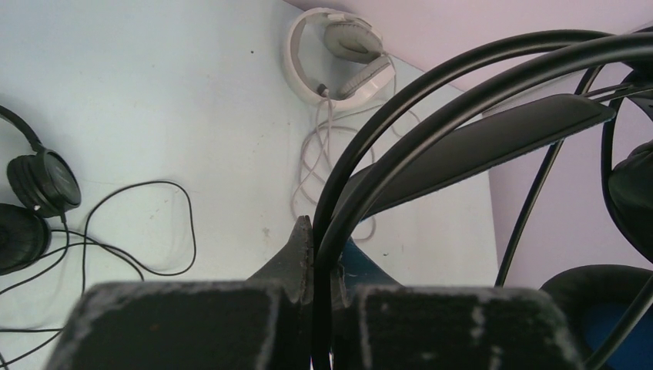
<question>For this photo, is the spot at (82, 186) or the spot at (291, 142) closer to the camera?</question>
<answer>The spot at (82, 186) is nearer the lens.</answer>
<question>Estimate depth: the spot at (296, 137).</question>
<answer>The depth is 0.570m.</answer>
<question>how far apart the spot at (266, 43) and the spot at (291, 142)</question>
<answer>approx 0.182m</answer>
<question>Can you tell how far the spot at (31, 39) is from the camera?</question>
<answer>About 0.395m from the camera.</answer>
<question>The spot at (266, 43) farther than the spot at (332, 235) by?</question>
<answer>Roughly 0.487m.</answer>
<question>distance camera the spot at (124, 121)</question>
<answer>About 0.430m from the camera.</answer>
